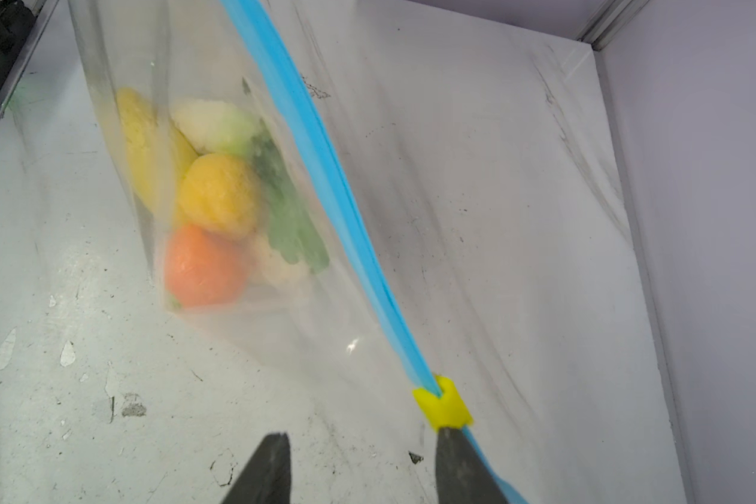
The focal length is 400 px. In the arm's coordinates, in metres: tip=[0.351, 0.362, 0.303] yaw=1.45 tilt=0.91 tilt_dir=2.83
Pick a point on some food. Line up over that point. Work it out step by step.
Food: pixel (205, 288)
Going straight down, the gripper lands at: (279, 423)
Offset right in the picture ≈ -0.074 m
Offset up in the picture ≈ 0.107 m
Picture right, in the arm's axes = (cos(yaw), sin(yaw)) = (cos(1.45), sin(1.45)) = (0.121, 0.993)
Picture up, in the arm's axes = (-sin(yaw), cos(yaw)) = (-0.993, 0.121)
Move = offset right × picture right + offset up × picture up = -0.074 × (0.121, 0.993) + 0.107 × (-0.993, 0.121) = (-0.115, -0.061) m
Target = tip + move = (0.351, 0.362) + (-0.115, -0.061) = (0.236, 0.301) m
Length of the move = √((-0.115)² + (-0.061)²) = 0.130 m
Lined up already (within 0.02 m)? 0.130 ≥ 0.02, so no
